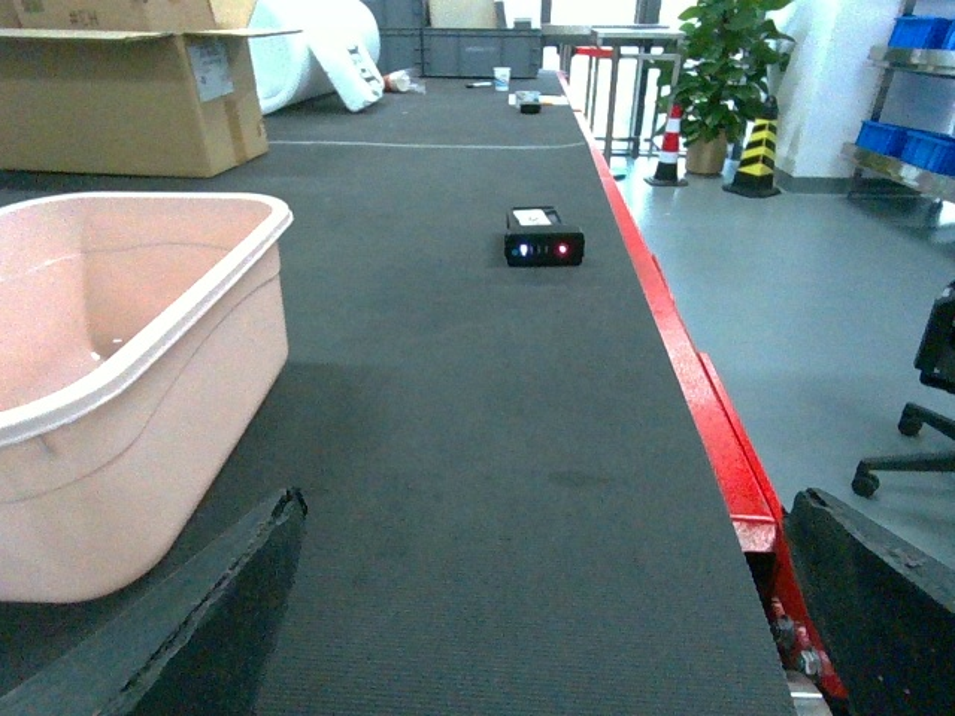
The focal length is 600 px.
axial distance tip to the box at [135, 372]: 16.0cm
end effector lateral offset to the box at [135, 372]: left by 17.5cm
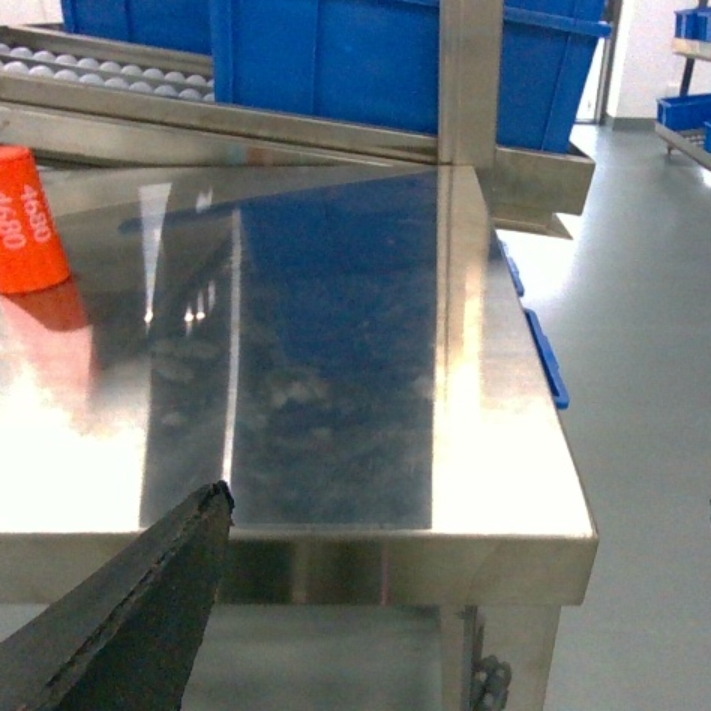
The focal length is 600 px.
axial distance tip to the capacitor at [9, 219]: 27.9cm
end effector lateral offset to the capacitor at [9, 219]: left by 26.1cm
